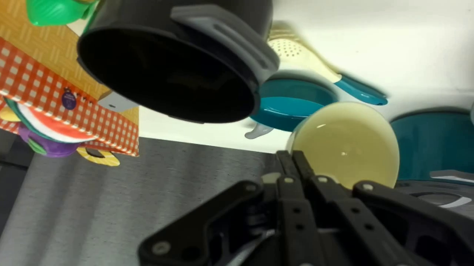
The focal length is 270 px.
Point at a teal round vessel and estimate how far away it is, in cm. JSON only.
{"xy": [437, 144], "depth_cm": 28.5}
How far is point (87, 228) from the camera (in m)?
1.108
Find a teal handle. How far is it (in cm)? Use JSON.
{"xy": [361, 90], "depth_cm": 28.1}
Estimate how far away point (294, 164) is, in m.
0.148
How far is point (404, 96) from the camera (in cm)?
29.4
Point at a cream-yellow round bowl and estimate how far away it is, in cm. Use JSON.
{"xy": [348, 144], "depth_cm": 18.8}
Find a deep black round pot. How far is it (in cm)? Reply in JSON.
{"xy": [137, 16], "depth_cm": 12.5}
